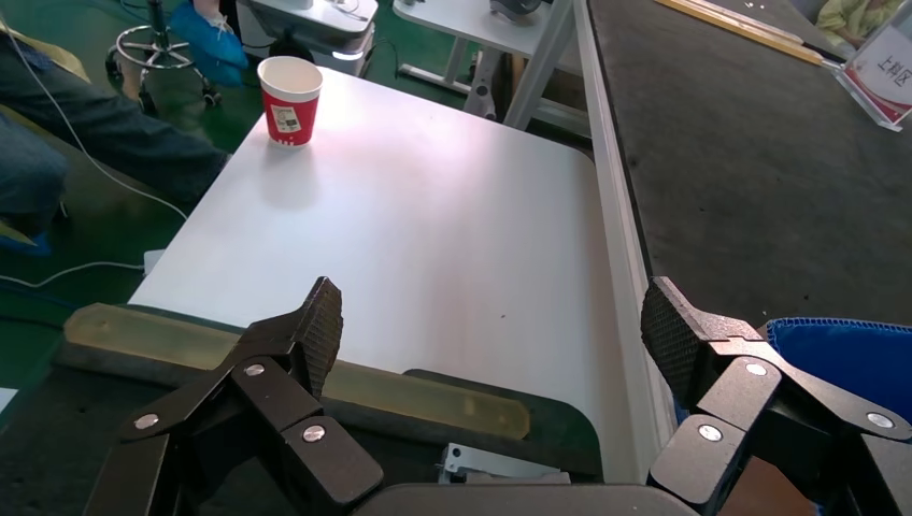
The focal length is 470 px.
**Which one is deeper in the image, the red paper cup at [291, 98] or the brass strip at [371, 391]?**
the red paper cup

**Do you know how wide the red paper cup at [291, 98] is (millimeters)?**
approx. 75 millimeters

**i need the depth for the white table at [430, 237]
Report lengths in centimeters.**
approx. 68.9 centimeters

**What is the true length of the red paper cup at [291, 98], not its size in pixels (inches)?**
approx. 5.0 inches

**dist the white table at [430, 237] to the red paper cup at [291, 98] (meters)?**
approx. 0.270 meters

